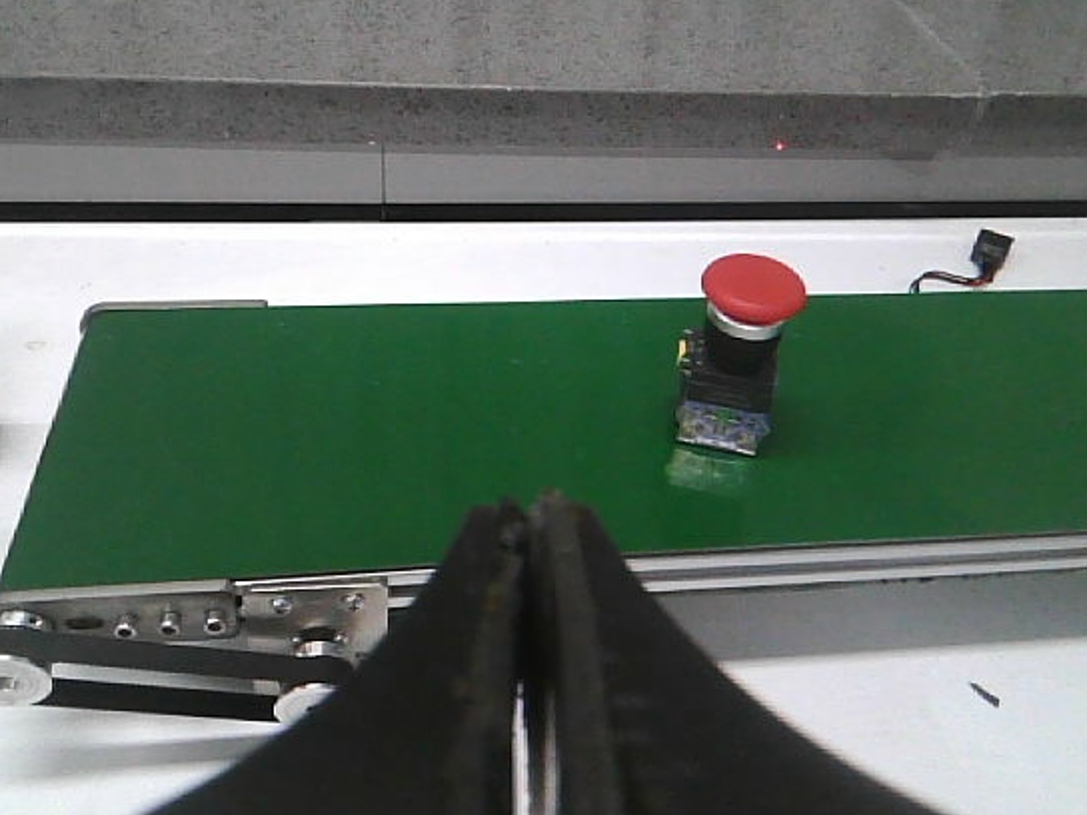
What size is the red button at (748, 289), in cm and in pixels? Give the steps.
True span ≈ 3.8 cm
Edges: (704, 289), (804, 289)
Apparent span = 804 − 704 = 100 px
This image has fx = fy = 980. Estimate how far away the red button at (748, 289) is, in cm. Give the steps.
Depth = focal length × true span ÷ apparent span = 980 × 3.8 ÷ 100 = 37.2 cm
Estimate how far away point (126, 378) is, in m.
0.404
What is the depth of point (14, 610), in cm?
31.8
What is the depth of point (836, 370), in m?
0.437
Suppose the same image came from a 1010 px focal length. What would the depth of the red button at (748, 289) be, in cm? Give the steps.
Depth = focal length × true span ÷ apparent span = 1010 × 3.8 ÷ 100 = 38.4 cm
